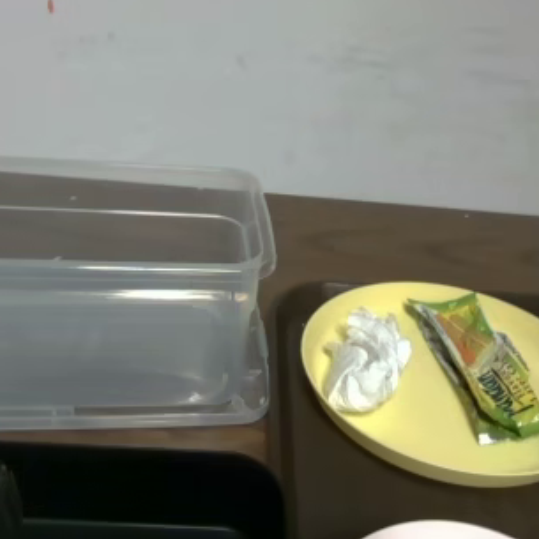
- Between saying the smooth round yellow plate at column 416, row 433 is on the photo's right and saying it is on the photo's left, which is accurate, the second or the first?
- the first
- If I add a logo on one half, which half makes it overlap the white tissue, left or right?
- right
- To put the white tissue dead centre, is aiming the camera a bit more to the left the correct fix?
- no
